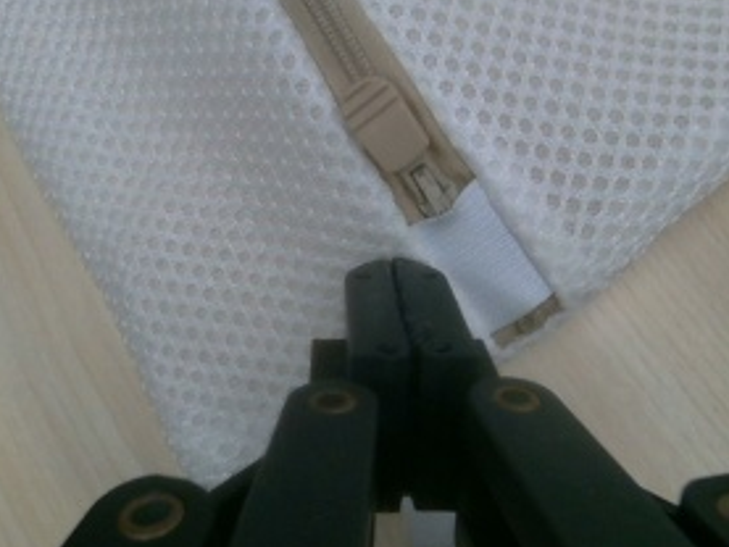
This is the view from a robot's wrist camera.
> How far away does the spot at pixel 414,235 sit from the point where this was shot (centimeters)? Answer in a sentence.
The spot at pixel 414,235 sits about 10 cm away.
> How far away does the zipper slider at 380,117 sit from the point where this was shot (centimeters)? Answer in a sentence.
The zipper slider at 380,117 sits about 10 cm away.
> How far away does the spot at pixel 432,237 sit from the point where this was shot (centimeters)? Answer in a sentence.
The spot at pixel 432,237 sits about 10 cm away.
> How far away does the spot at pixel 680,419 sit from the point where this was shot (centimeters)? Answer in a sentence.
The spot at pixel 680,419 sits about 11 cm away.
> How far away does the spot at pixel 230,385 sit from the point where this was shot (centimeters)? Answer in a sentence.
The spot at pixel 230,385 sits about 10 cm away.
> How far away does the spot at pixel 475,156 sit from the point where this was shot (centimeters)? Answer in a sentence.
The spot at pixel 475,156 sits about 11 cm away.
